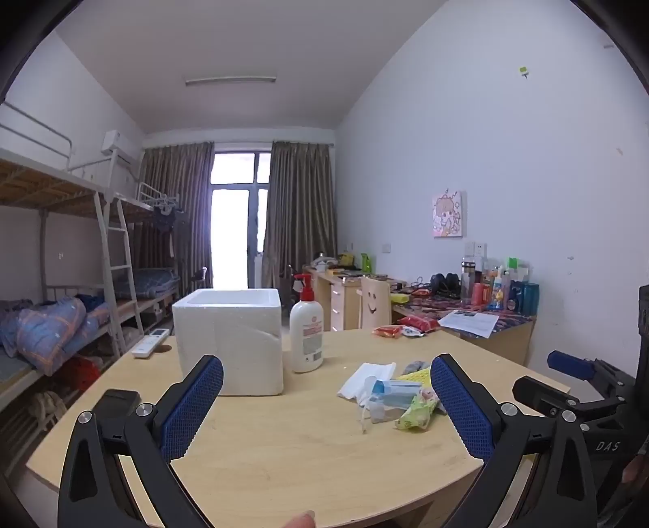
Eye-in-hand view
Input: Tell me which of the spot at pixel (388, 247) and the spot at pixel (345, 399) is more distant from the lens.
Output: the spot at pixel (388, 247)
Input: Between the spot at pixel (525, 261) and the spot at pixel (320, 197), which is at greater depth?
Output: the spot at pixel (320, 197)
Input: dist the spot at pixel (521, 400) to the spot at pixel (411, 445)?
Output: 7.9 inches
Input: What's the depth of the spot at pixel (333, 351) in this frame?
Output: 23.5 inches
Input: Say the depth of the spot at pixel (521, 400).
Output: 4.6 inches
